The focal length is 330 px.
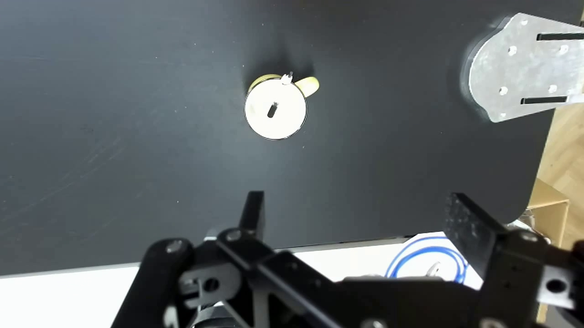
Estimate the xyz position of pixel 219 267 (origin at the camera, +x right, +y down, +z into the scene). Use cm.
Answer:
(-2.5, 3.4, 11.2)

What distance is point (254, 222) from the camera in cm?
12.6

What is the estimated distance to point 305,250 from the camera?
73.2cm

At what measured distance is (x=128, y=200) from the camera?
0.619m

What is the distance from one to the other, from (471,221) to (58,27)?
1.974 ft

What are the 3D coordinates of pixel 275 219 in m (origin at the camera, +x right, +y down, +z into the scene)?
(-0.036, 0.109, 0.681)

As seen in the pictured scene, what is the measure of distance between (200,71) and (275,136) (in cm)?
16.8

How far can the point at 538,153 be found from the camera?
70.5 cm

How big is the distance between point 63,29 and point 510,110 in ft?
2.530

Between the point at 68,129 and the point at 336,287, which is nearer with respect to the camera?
the point at 336,287

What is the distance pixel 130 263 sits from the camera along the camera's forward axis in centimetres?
67.2

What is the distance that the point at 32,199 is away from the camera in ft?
1.942

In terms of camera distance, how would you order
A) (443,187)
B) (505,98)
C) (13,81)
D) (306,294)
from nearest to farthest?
(306,294)
(13,81)
(505,98)
(443,187)

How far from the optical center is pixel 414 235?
2.502 ft

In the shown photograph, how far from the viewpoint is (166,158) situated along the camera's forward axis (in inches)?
23.58

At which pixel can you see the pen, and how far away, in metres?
(286, 80), 0.478 metres

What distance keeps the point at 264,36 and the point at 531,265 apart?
522 millimetres

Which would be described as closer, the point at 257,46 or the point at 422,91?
the point at 257,46
